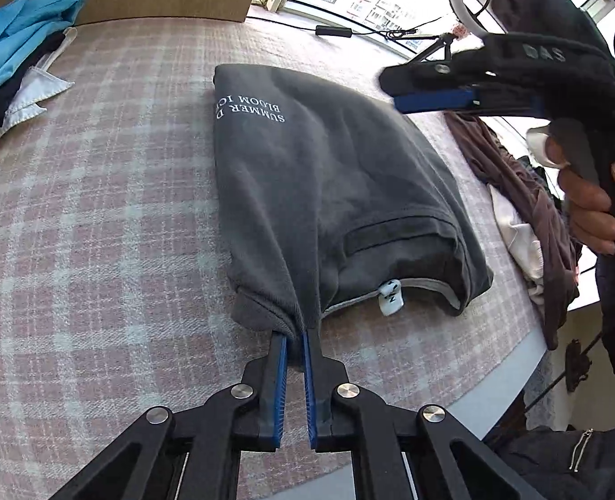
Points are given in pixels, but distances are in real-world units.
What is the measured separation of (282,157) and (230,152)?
0.108 feet

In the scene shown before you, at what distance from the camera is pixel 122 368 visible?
0.112m

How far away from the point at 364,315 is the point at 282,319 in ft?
0.293

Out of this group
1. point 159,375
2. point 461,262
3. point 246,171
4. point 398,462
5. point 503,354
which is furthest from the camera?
point 503,354

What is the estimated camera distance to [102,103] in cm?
16.6

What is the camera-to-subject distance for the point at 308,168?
0.171 m

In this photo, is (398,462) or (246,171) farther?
(246,171)

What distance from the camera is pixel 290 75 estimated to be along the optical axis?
213mm

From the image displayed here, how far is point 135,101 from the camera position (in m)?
0.181

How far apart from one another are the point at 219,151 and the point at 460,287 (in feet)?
0.712

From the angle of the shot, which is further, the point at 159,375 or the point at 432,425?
the point at 159,375

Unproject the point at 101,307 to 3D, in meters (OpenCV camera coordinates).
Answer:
(-0.114, 0.030, 0.119)

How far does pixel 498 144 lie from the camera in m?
0.539

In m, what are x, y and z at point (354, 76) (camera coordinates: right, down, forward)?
(0.077, -0.276, 0.370)

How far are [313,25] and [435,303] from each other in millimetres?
563

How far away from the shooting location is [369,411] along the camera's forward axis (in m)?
0.065

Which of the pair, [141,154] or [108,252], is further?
[141,154]

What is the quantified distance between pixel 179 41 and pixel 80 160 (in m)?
0.227

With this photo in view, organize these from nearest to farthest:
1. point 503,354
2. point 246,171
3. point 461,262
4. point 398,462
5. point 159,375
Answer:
point 398,462 < point 159,375 < point 246,171 < point 461,262 < point 503,354

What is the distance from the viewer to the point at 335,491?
12.6cm

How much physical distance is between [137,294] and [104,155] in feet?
0.360

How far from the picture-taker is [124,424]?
0.324 feet

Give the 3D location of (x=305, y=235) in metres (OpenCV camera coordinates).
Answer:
(-0.001, -0.008, 0.151)
